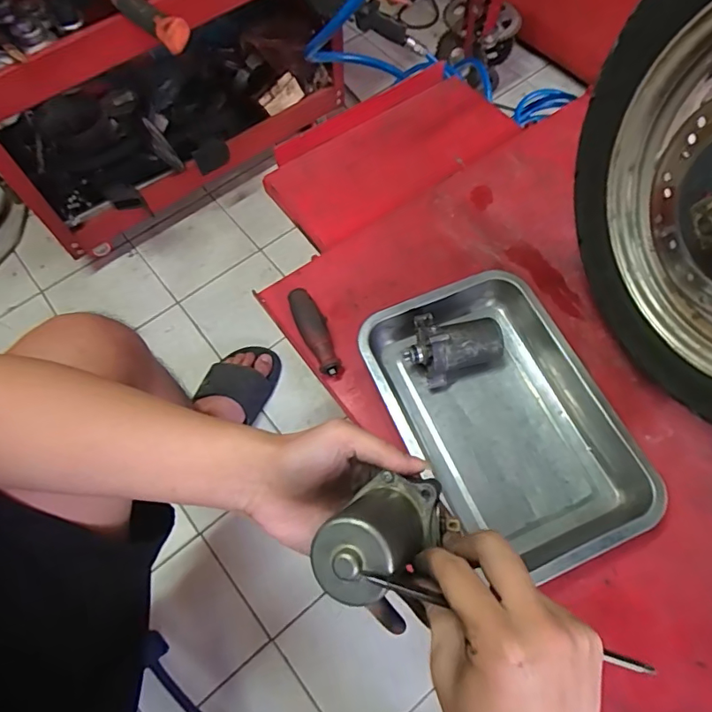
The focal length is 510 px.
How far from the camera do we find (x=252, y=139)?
1084 mm

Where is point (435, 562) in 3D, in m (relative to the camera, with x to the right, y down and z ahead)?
(0.045, 0.117, 0.286)

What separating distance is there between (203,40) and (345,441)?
44.27 inches

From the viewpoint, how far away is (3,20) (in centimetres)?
75.9

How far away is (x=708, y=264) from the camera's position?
1.427 ft

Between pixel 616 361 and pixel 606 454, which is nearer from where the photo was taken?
pixel 606 454

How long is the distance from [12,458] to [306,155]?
1.906 feet

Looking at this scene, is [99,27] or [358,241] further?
[99,27]

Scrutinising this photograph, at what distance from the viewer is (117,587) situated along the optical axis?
1.446 feet

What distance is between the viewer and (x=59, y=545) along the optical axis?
0.403 metres

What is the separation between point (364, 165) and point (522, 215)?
0.770ft

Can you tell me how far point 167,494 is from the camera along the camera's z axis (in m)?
0.346

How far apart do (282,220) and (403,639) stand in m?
0.824

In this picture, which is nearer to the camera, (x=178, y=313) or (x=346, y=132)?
(x=346, y=132)

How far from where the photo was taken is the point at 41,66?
726mm

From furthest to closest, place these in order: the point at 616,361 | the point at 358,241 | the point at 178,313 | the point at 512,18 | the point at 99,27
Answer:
the point at 512,18 > the point at 178,313 > the point at 99,27 > the point at 358,241 > the point at 616,361

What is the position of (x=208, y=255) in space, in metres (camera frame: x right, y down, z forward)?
(-0.314, -0.213, 1.076)

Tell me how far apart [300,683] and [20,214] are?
1.062m

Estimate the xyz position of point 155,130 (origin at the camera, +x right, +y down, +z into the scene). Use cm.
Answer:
(-40.1, -45.1, 101.1)

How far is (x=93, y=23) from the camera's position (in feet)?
2.450

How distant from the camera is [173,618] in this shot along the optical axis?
0.777 m

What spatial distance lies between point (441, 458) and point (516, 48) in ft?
3.746

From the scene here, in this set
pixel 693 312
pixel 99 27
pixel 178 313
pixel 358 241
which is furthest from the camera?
pixel 178 313
